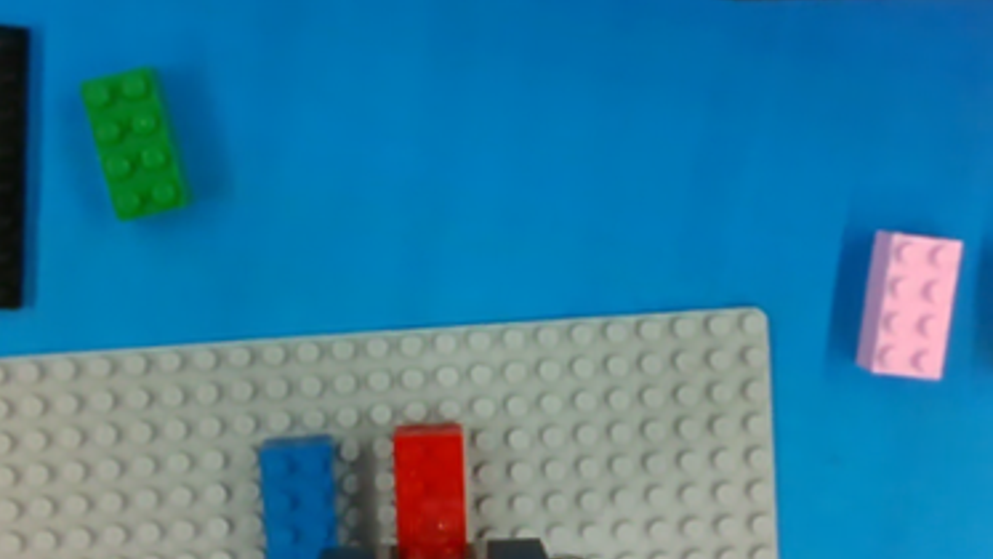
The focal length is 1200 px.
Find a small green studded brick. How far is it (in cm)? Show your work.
Location: (123, 97)
Endpoints: (116, 76), (154, 212)
Size in pixels = sqrt((154 - 116)**2 + (212 - 76)**2) = 141 px
True size ~ 3.1 cm
Distance = focal length * true size / size in pixels = 1200 * 3.1 / 141 = 26.4 cm
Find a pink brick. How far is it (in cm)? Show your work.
Location: (917, 259)
Endpoints: (898, 374), (919, 237)
Size in pixels = sqrt((919 - 898)**2 + (374 - 237)**2) = 139 px
True size ~ 3.2 cm
Distance = focal length * true size / size in pixels = 1200 * 3.2 / 139 = 27.6 cm
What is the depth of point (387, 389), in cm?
28.1
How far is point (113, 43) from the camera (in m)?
0.28
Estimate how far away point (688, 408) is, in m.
0.28
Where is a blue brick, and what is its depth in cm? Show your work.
Location: (294, 459)
Endpoints: (264, 507), (333, 502)
Size in pixels = sqrt((333 - 264)**2 + (507 - 502)**2) = 69 px
True size ~ 1.5 cm
Distance = focal length * true size / size in pixels = 1200 * 1.5 / 69 = 26.1 cm
